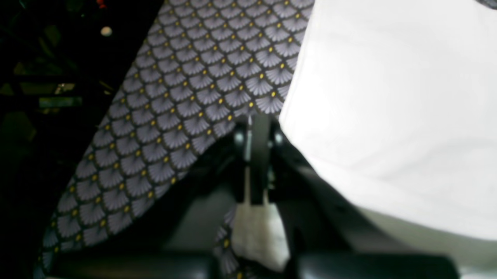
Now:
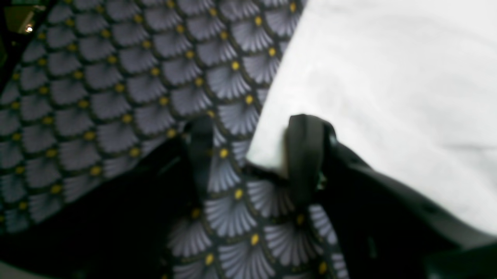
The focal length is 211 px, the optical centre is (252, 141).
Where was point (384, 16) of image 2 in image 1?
[330, 129]
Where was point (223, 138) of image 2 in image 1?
[224, 231]
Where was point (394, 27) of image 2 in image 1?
[337, 138]
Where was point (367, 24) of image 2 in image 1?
[318, 136]
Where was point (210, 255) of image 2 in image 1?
out of view
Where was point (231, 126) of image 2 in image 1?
[230, 222]
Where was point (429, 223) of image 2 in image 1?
on the gripper
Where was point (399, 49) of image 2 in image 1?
[342, 155]
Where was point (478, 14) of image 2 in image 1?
[397, 122]
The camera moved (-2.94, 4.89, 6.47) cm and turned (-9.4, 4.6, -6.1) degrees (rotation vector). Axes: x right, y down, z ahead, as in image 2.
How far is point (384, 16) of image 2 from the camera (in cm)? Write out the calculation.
Match in image 1: (330, 129)
Lens distortion: small
Without the rotation = (330, 129) rotated by (9.4, -4.6, 6.1) degrees = (315, 102)
Shift in y = 102 - 16 = 86 px
Pixels from centre = 102 - 141 = -39 px
Depth = (focal length * move down - pixels from centre * move ahead) / shift = (211 * 4.89 - (-39) * 6.47) / 86 = (1031.79 - (-252.33)) / 86 = 1284.12 / 86 = 14.9 cm
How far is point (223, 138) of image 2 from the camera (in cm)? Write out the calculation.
Match in image 1: (224, 231)
Lens distortion: small
Without the rotation = (224, 231) rotated by (9.4, -4.6, 6.1) degrees = (201, 189)
Shift in y = 189 - 138 = 51 px
Pixels from centre = 189 - 141 = 48 px
Depth = (focal length * move down - pixels from centre * move ahead) / shift = (211 * 4.89 - 48 * 6.47) / 51 = (1031.79 - 310.56) / 51 = 721.23 / 51 = 14.1 cm
